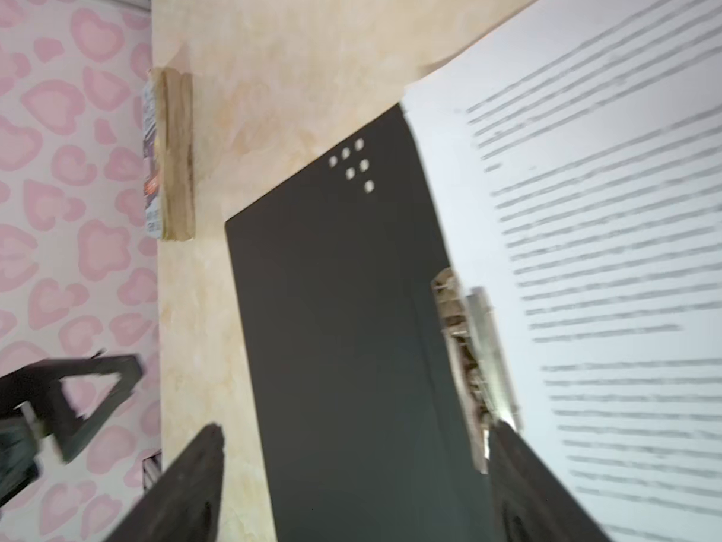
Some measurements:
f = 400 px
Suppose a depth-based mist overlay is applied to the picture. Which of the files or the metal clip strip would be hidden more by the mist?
the metal clip strip
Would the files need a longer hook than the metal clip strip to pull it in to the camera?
no
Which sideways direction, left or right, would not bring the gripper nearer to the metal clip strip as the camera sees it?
left
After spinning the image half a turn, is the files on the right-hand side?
no
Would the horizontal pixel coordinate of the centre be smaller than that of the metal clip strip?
yes
